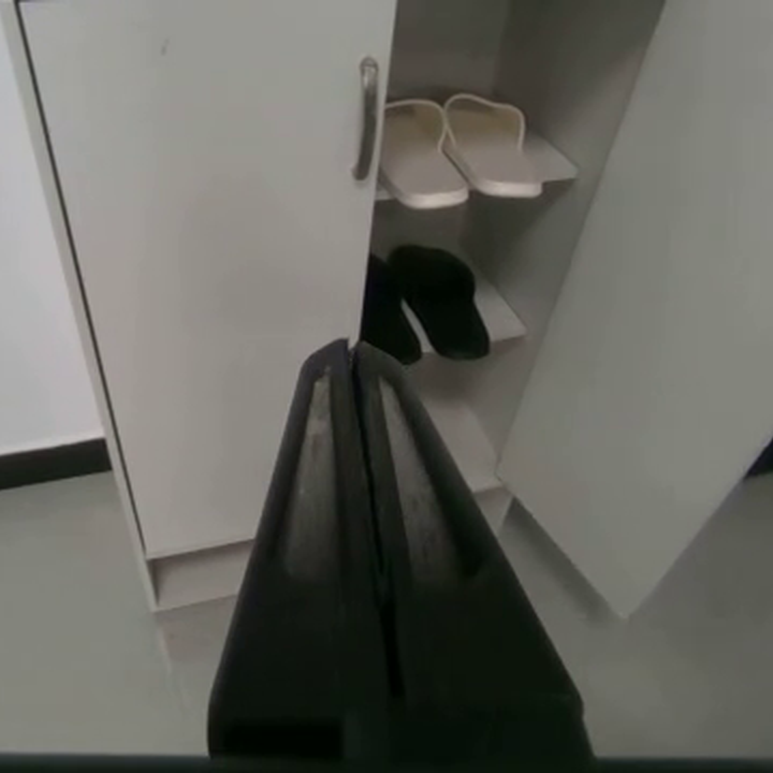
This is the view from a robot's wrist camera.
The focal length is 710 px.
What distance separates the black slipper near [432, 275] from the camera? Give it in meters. 0.983
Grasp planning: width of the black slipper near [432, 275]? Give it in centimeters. 9.5
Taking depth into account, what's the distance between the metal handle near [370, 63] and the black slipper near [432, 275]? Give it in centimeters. 47.0
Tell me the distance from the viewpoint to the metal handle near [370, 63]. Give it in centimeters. 54.2
